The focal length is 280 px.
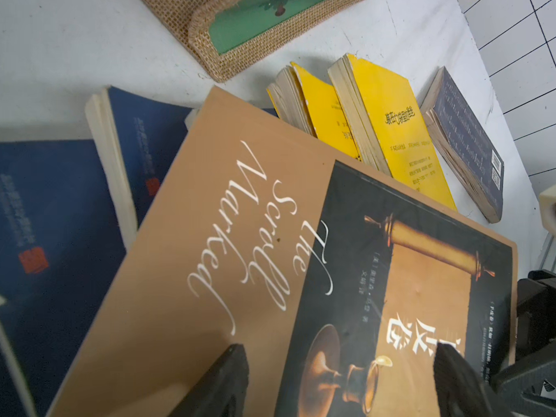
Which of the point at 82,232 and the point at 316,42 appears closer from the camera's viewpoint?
the point at 82,232

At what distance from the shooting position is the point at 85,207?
11.3 cm

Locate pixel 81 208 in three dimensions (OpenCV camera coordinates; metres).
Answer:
(-0.066, 0.000, 0.112)

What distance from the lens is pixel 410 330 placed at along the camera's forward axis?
0.438 feet

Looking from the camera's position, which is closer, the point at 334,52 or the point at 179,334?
the point at 179,334

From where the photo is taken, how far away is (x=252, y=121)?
12.7 cm

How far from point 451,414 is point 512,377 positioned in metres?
0.105

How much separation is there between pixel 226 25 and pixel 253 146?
108 millimetres

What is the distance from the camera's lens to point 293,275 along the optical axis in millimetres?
119

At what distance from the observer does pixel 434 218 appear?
0.153 m

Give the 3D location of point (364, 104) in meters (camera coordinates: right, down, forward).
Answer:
(0.065, -0.072, 0.195)

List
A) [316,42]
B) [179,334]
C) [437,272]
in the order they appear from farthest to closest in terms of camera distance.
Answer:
[316,42], [437,272], [179,334]

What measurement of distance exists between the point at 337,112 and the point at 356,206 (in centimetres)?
8.4

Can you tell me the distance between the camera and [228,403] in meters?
0.087

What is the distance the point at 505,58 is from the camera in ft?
1.602

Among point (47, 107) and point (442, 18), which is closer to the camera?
point (47, 107)

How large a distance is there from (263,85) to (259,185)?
12.1 centimetres

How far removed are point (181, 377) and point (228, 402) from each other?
2.0 centimetres

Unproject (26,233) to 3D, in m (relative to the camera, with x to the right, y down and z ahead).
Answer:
(-0.075, 0.007, 0.104)

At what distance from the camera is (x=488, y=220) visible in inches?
13.35

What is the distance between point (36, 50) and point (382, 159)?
0.196 m

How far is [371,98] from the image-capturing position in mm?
203

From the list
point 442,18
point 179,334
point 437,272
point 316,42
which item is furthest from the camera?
point 442,18
